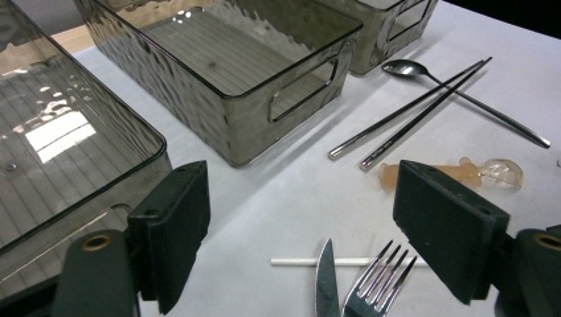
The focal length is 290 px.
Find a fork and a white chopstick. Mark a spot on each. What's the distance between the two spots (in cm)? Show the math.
Fork: at (368, 300), depth ≈ 18.1 cm
White chopstick: at (277, 260), depth ≈ 19.4 cm
Offset in the image plane ≈ 6.1 cm
Depth offset = 19.4 − 18.1 = 1.3 cm
Distance = √(offset in the image plane² + depth offset²) = √(6.1² + 1.3²) = 6.2 cm
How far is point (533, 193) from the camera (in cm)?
24.1
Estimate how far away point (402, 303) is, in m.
0.18
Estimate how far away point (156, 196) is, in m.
0.07
